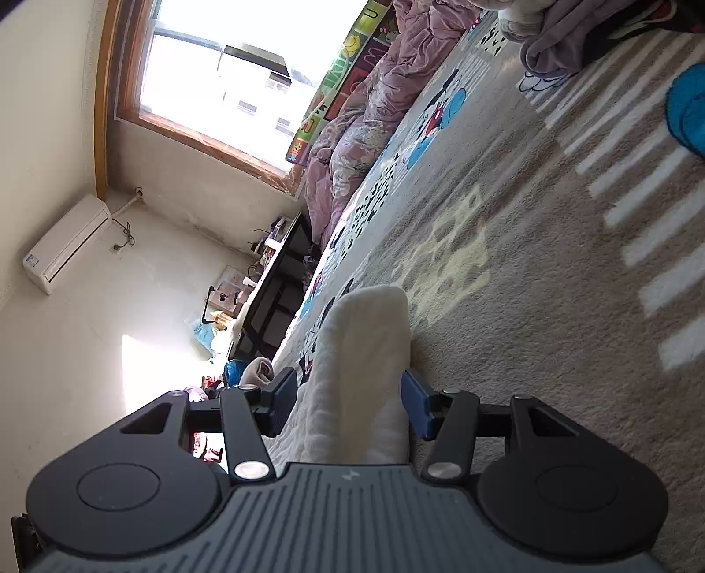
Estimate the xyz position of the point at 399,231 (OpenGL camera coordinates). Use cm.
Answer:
(6.1, 7.9, -38.7)

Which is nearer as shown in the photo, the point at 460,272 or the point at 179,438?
the point at 179,438

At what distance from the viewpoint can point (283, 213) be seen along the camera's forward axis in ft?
6.820

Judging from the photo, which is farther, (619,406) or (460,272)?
(460,272)

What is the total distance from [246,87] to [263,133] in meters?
0.312

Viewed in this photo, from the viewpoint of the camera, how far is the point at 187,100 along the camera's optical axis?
64.02 inches

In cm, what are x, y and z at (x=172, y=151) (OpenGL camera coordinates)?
(-121.5, 100.4, -187.1)

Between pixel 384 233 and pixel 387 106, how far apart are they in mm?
920

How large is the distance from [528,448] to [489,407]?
0.092 ft

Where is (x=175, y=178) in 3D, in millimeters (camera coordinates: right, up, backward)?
(-1261, 869, -2045)

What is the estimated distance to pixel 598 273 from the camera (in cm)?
10.2

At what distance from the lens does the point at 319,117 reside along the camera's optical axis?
151.4cm

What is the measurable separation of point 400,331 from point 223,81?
78.36 inches

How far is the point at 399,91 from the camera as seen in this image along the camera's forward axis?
1.037 metres

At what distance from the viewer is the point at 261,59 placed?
1.395m

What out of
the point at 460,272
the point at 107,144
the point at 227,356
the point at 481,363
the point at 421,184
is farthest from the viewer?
the point at 107,144

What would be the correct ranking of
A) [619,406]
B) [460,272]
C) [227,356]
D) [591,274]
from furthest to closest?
[227,356]
[460,272]
[591,274]
[619,406]

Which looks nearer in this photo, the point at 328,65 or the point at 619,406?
the point at 619,406

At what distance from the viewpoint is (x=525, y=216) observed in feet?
0.554

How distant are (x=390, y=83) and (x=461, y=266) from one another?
115.3cm

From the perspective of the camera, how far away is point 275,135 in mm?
1736

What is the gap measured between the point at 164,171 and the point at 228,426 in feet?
8.351

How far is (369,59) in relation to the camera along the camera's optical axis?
48.77 inches
